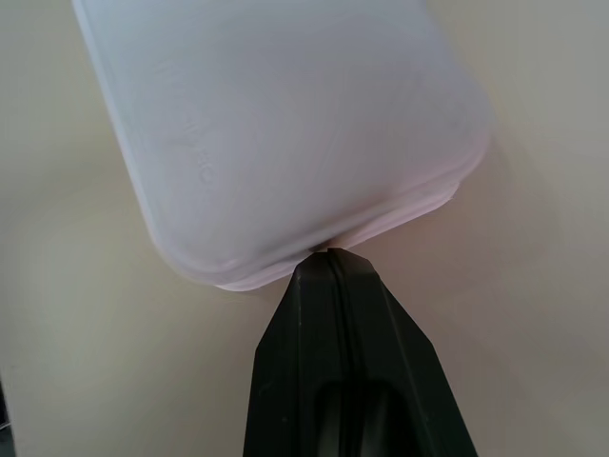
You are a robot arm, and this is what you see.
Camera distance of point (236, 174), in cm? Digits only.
8.5
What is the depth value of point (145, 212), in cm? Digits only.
8.7
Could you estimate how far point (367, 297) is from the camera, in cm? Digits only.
6.9
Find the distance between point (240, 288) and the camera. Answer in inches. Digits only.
4.0
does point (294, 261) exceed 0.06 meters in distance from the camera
Yep
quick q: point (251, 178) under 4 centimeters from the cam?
Nope
